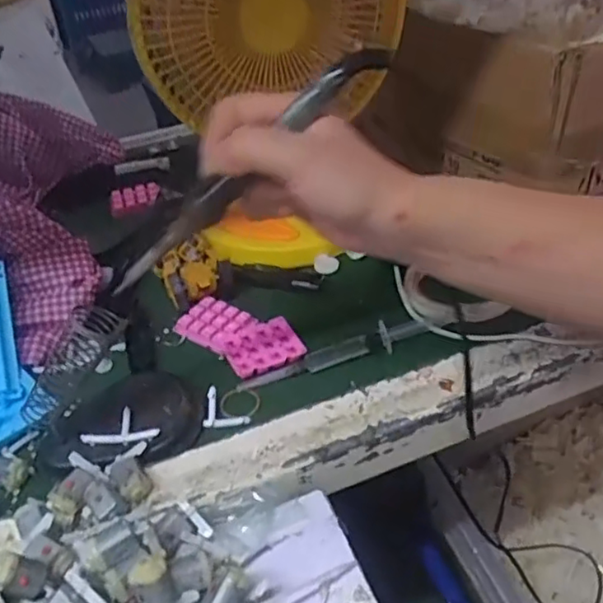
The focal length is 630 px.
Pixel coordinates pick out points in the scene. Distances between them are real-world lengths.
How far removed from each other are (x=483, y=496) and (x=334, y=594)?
0.636 meters

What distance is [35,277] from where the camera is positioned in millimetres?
570

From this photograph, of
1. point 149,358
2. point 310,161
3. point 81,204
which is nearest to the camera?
point 310,161

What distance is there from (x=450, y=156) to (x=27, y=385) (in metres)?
0.462

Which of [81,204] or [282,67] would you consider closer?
[282,67]

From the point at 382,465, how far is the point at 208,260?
248 mm

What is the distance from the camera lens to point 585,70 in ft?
1.640

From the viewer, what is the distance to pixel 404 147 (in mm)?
739

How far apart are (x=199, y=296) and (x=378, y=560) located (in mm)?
700

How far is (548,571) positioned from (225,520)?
0.631m

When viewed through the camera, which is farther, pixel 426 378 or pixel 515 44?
pixel 515 44

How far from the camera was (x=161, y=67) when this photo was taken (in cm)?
48.8

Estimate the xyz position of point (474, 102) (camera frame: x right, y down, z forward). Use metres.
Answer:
(0.157, -0.181, 0.570)

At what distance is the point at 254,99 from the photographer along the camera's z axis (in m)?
0.344

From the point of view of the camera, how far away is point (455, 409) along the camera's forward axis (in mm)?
449

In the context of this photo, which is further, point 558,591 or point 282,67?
point 558,591

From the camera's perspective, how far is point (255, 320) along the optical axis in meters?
0.541

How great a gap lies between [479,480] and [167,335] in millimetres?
597

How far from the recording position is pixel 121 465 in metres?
0.414

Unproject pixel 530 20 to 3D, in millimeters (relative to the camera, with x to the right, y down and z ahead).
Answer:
(220, -269, 599)

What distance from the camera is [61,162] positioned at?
746 mm

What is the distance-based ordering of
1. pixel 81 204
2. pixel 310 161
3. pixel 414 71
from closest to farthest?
pixel 310 161, pixel 414 71, pixel 81 204

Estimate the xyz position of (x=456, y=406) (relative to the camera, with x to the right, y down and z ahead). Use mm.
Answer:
(111, 75, 449)
